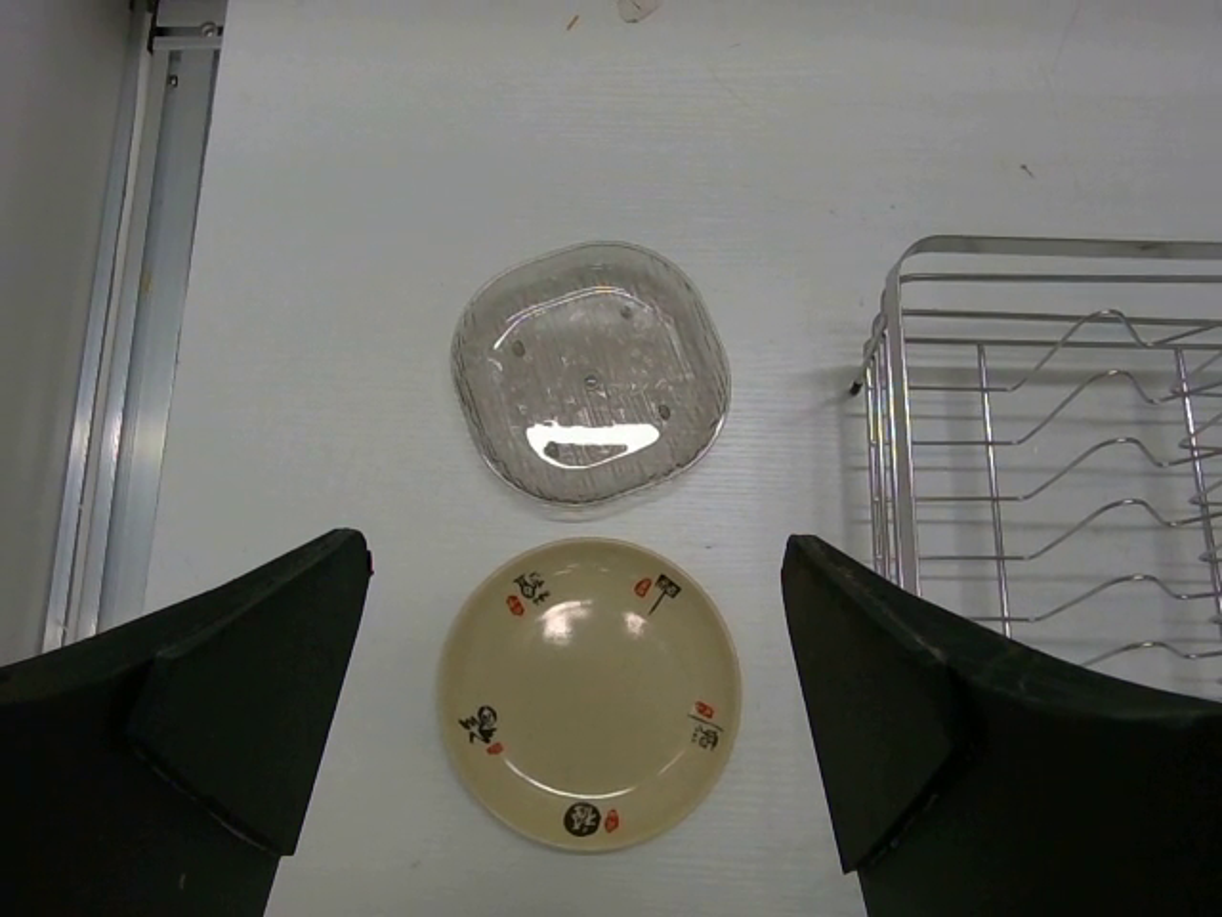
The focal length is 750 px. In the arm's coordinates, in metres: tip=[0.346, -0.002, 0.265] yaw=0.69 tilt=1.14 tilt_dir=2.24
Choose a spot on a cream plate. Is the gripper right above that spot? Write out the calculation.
Cream plate: pixel (592, 692)
Spot straight below the gripper: (574, 619)
Offset right in the picture ≈ 0.010 m
Offset up in the picture ≈ -0.037 m
Picture right, in the arm's axes = (cos(yaw), sin(yaw)) = (cos(0.69), sin(0.69)) = (0.771, 0.637)
Picture up, in the arm's axes = (-sin(yaw), cos(yaw)) = (-0.637, 0.771)
Move = offset right × picture right + offset up × picture up = 0.010 × (0.771, 0.637) + (-0.037) × (-0.637, 0.771) = (0.031, -0.022) m
Target = tip + move = (0.346, -0.002) + (0.031, -0.022) = (0.377, -0.024) m
Distance to move = √(0.031² + (-0.022)²) = 0.038 m
Lined up (within 0.02 m)? 0.038 ≥ 0.02, so no
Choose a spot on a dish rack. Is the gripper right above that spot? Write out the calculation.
Dish rack: pixel (1037, 381)
Spot straight below the gripper: (574, 619)
Offset right in the picture ≈ 0.264 m
Offset up in the picture ≈ 0.132 m
Picture right, in the arm's axes = (cos(yaw), sin(yaw)) = (cos(0.69), sin(0.69)) = (0.771, 0.637)
Picture up, in the arm's axes = (-sin(yaw), cos(yaw)) = (-0.637, 0.771)
Move = offset right × picture right + offset up × picture up = 0.264 × (0.771, 0.637) + 0.132 × (-0.637, 0.771) = (0.119, 0.270) m
Target = tip + move = (0.346, -0.002) + (0.119, 0.270) = (0.465, 0.268) m
Distance to move = √(0.119² + 0.270²) = 0.295 m
Lined up (within 0.02 m)? 0.295 ≥ 0.02, so no
